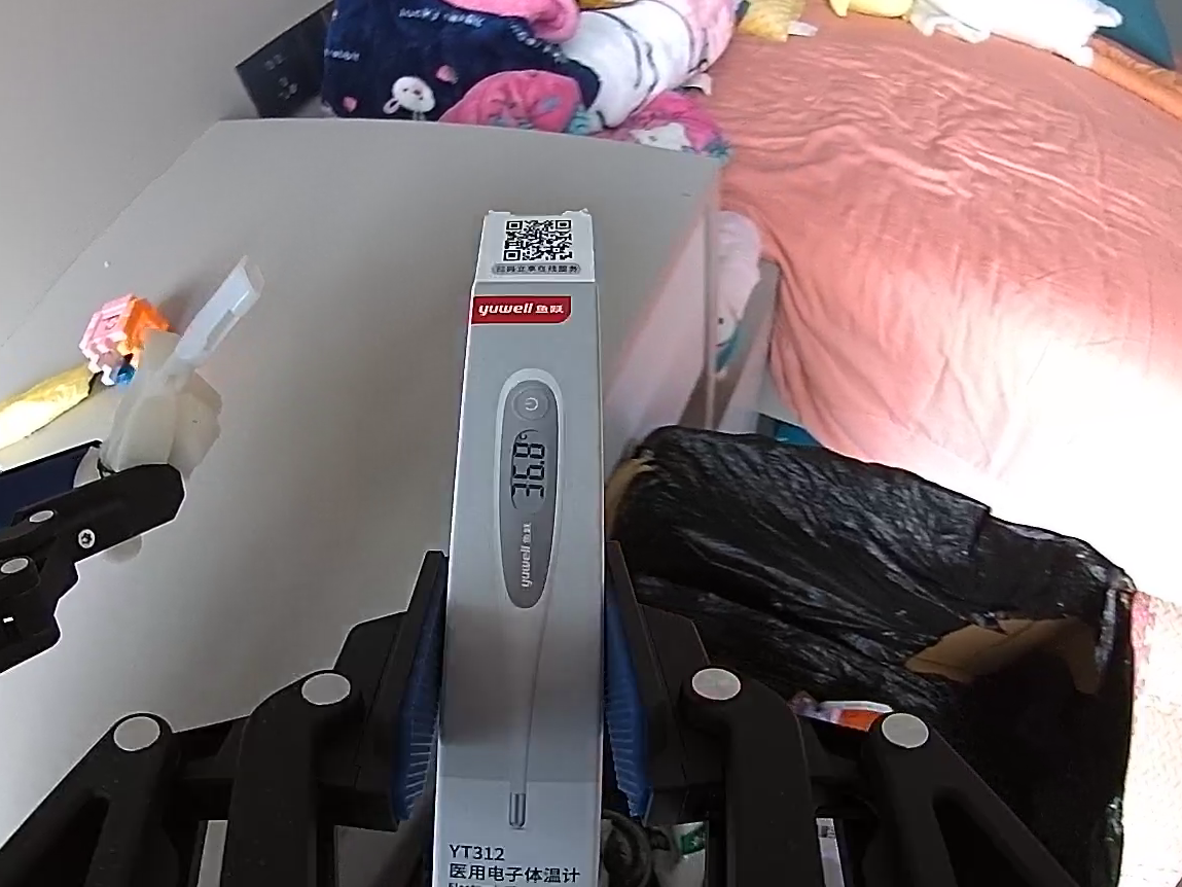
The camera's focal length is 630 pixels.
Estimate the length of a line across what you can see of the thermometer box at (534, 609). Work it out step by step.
Actual size: about 2.6 cm
Edge pixels: (447, 607), (601, 611)
Size in pixels = sqrt((601 - 447)^2 + (611 - 607)^2) = 154 px
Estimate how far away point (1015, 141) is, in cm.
69.6
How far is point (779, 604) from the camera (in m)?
0.398
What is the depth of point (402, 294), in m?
0.317
